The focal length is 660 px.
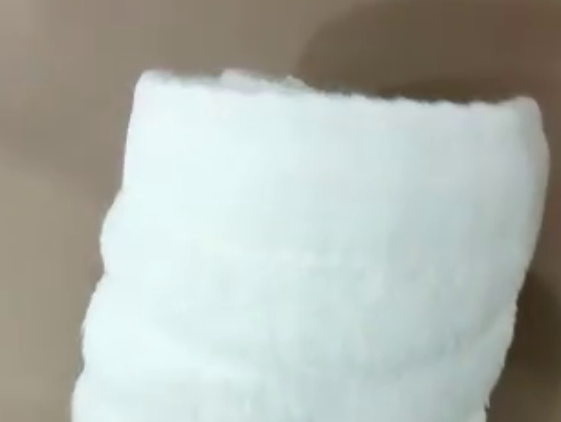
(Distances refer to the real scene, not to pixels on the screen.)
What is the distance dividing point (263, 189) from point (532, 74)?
3.15 inches

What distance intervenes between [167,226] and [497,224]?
49 millimetres

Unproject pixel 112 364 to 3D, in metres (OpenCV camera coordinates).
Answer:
(-0.027, 0.024, 0.102)

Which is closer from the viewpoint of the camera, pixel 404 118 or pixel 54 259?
pixel 404 118

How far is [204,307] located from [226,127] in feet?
0.08

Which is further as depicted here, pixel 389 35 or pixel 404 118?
pixel 389 35

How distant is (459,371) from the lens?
101mm

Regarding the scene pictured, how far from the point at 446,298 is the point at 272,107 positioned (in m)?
0.04

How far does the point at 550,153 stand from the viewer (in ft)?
0.45

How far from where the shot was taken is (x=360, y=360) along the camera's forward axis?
0.300 feet

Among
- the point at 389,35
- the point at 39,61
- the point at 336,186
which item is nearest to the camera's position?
the point at 336,186

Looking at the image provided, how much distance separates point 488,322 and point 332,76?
75mm

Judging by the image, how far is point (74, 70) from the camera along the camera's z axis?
0.19 m

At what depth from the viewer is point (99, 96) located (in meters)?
0.18

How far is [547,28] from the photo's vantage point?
0.14m

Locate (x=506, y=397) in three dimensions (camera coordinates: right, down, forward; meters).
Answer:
(0.053, 0.042, 0.144)

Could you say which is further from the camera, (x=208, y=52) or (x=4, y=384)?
(x=4, y=384)

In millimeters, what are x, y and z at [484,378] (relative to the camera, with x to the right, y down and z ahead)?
(34, 27, 105)

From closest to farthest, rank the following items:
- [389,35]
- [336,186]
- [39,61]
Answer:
[336,186] < [389,35] < [39,61]

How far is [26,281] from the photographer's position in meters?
0.20

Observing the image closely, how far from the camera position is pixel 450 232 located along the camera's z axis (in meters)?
0.09

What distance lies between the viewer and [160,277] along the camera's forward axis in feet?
0.32

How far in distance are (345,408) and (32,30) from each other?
0.16m
